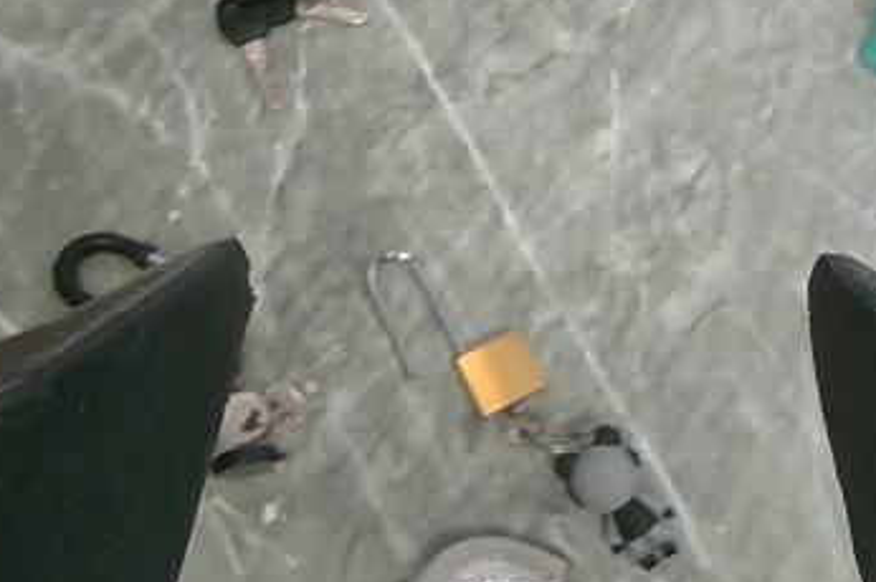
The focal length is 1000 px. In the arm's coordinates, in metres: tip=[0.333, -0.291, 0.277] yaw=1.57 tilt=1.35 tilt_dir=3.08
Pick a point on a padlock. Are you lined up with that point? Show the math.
Padlock: at (500, 370)
Going straight down, the gripper lands at: (355, 493)
Gap right in the image ≈ 0.051 m
Gap up in the image ≈ 0.048 m
Image right, in the arm's axes = (cos(yaw), sin(yaw)) = (cos(1.57), sin(1.57)) = (0.001, 1.000)
Image up, in the arm's axes = (-sin(yaw), cos(yaw)) = (-1.000, 0.001)
Move = gap right · image right + gap up · image up = 0.051 · (0.001, 1.000) + 0.048 · (-1.000, 0.001) = (-0.048, 0.051) m
Target = tip + move = (0.333, -0.291) + (-0.048, 0.051) = (0.285, -0.240) m
Length of the move = √((-0.048)² + 0.051²) = 0.070 m
Lined up (within 0.02 m)? 0.070 ≥ 0.02, so no
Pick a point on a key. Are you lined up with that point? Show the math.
Key: at (241, 21)
Going straight down, the gripper lands at: (355, 493)
Gap right in the image ≈ -0.070 m
Gap up in the image ≈ 0.188 m
Image right, in the arm's axes = (cos(yaw), sin(yaw)) = (cos(1.57), sin(1.57)) = (0.001, 1.000)
Image up, in the arm's axes = (-sin(yaw), cos(yaw)) = (-1.000, 0.001)
Move = gap right · image right + gap up · image up = -0.070 · (0.001, 1.000) + 0.188 · (-1.000, 0.001) = (-0.188, -0.070) m
Target = tip + move = (0.333, -0.291) + (-0.188, -0.070) = (0.145, -0.361) m
Length of the move = √((-0.188)² + (-0.070)²) = 0.201 m
Lined up (within 0.02 m)? 0.201 ≥ 0.02, so no
